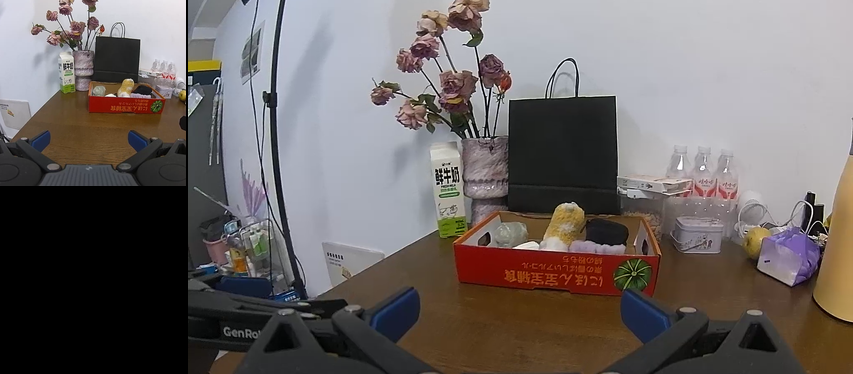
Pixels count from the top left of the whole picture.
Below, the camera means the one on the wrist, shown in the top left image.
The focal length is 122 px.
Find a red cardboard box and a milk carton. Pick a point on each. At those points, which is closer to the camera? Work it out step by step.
Red cardboard box: at (125, 106), depth ≈ 46.6 cm
Milk carton: at (66, 72), depth ≈ 65.5 cm
Comparison: 46.6 < 65.5
Answer: red cardboard box
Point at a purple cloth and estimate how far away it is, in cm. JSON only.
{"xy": [140, 95], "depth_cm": 49.5}
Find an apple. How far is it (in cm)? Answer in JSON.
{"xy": [183, 95], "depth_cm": 58.6}
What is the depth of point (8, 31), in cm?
73.3
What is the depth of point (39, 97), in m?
0.930
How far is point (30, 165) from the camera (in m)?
0.055
